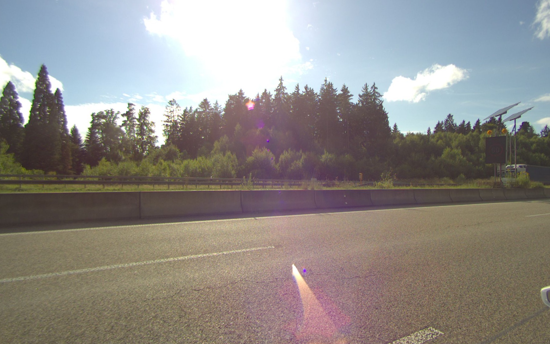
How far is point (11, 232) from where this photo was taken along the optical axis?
6.62 metres

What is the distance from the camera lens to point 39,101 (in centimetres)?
7594

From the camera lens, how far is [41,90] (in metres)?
76.7

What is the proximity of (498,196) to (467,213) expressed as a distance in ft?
40.9

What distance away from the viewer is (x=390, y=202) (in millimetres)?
14930

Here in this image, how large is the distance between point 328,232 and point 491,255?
11.0ft

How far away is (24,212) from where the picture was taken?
25.4 ft

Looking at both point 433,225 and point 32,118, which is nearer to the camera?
point 433,225

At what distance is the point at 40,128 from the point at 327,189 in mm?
89887

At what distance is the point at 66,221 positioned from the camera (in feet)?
26.0

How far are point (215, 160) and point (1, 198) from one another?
40536 mm

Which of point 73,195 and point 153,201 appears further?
point 153,201

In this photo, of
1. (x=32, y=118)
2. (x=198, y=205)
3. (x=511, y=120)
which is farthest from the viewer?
(x=32, y=118)

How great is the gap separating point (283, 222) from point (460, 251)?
14.9ft

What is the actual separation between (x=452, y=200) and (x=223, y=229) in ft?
52.4

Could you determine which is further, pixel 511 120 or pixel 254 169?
pixel 254 169

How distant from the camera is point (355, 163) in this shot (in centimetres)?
6014

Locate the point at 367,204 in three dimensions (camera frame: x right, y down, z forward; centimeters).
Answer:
(453, 153, 1412)

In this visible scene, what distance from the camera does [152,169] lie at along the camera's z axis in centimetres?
4706

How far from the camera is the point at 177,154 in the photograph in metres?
71.0

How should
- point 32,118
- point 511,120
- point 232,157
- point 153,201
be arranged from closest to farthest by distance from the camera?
point 153,201, point 511,120, point 232,157, point 32,118

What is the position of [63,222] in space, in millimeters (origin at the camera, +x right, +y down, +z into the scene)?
(-5755, 1322, 7829)

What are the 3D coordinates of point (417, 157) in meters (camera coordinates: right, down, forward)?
(39.08, -3.85, 79.14)
